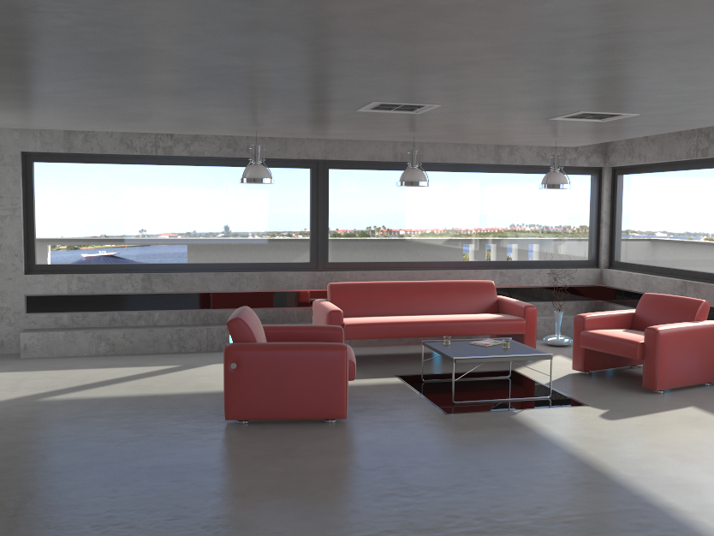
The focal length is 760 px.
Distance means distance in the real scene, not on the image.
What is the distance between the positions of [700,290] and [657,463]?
13.9ft

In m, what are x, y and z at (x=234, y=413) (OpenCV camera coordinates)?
(-1.02, 1.21, 6.34)

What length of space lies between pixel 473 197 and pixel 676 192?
8.78ft

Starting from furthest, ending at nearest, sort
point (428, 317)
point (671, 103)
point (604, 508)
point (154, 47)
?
point (428, 317), point (671, 103), point (604, 508), point (154, 47)

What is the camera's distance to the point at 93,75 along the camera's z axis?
16.0ft

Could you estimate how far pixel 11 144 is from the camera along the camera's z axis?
9202 mm

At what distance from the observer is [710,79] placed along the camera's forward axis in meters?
4.70

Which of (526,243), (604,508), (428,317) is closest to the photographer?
(604,508)

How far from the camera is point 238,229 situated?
10.0 metres

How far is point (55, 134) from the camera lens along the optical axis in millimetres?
9306

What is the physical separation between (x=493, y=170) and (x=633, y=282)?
2481 millimetres

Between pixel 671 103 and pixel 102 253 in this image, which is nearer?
pixel 671 103

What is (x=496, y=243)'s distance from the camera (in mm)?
10911

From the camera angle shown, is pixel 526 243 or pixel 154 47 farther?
pixel 526 243

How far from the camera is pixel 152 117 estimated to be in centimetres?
713

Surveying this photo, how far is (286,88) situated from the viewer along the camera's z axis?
5.30 m

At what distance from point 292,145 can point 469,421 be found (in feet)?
16.0

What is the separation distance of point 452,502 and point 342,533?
812mm

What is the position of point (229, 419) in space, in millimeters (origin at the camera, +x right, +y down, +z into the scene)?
(-1061, 1269, 6354)

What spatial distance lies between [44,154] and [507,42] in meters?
7.25

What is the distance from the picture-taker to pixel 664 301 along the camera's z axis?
8.34m

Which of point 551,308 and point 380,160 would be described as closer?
point 380,160

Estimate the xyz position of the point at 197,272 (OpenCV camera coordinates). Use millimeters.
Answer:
(-2070, 61, 9887)
